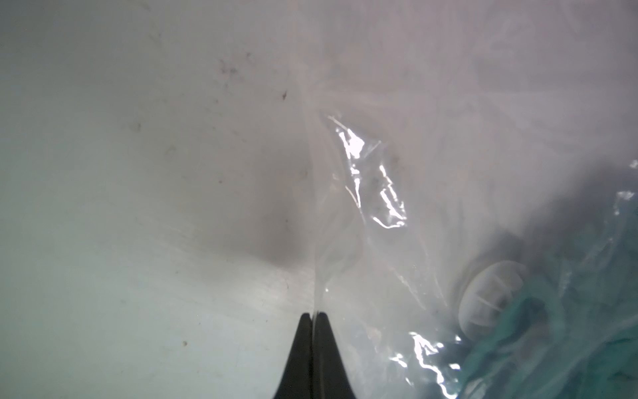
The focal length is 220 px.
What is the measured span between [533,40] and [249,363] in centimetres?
21.2

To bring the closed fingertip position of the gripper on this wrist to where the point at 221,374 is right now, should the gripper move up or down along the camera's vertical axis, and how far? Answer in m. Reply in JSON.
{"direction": "down", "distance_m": 0.040}

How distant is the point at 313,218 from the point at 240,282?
0.05m

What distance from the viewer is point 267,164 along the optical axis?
0.10m

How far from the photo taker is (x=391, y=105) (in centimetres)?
10.2

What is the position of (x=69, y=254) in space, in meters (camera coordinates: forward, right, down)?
(0.094, -0.104, 0.023)

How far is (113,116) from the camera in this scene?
8.6 centimetres

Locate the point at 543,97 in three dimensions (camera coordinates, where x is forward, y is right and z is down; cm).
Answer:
(11.5, 11.8, -4.8)

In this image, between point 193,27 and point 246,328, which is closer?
point 193,27

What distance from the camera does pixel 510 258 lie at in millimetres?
130

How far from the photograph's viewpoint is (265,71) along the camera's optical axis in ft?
0.30

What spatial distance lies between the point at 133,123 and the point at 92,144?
1.7 cm

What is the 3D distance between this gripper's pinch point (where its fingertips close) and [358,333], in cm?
4.7

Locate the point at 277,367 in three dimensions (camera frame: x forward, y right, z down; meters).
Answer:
(0.127, -0.022, 0.091)

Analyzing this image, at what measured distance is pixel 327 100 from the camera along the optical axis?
3.83 inches

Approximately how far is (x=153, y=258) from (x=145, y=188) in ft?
0.10

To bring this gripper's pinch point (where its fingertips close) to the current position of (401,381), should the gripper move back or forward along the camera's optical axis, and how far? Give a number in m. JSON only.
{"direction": "forward", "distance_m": 0.043}

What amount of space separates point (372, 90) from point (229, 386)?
162mm

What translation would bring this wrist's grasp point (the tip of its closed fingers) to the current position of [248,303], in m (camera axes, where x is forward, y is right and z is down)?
(0.019, -0.035, 0.001)

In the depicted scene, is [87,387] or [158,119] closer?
[158,119]

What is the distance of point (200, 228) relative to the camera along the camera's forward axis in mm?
101

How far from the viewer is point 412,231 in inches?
4.58

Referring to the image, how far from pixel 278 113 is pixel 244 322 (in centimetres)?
9.9

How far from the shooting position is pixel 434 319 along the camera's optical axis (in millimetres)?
131

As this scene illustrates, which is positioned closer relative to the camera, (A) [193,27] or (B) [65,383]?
(A) [193,27]
